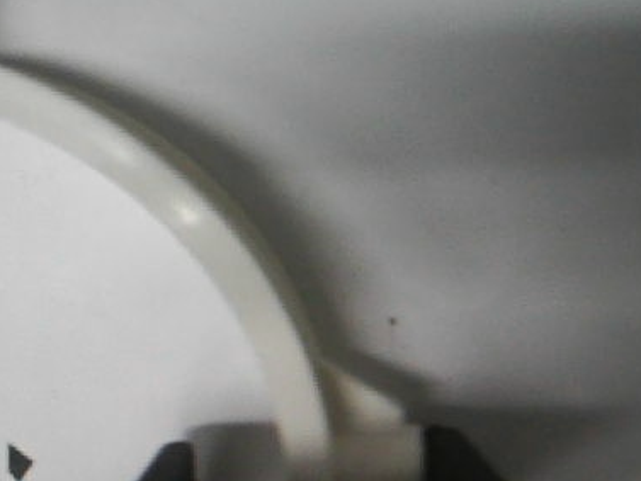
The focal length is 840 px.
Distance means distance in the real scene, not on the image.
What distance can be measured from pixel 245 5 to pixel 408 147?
0.031 meters

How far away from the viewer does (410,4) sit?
123 mm

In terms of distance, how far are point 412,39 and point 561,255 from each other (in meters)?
0.039

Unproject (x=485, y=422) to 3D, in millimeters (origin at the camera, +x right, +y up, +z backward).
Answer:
(25, -28, -129)

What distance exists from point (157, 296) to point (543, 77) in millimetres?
66

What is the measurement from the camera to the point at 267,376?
108 mm

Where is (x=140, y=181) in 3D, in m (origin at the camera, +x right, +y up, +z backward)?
(-0.023, 0.007, -0.105)

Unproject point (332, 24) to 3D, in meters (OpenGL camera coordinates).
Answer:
(0.002, 0.031, -0.123)

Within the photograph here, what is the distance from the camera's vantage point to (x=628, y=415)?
129mm

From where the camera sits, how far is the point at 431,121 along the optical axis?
0.125 metres

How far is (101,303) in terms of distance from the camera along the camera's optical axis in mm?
127

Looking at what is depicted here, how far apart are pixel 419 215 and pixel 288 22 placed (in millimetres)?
34

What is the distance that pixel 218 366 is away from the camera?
0.419ft

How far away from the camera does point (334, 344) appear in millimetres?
128

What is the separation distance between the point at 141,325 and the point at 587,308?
6.8cm

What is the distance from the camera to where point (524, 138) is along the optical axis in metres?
0.125

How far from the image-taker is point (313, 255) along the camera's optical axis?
0.126 m
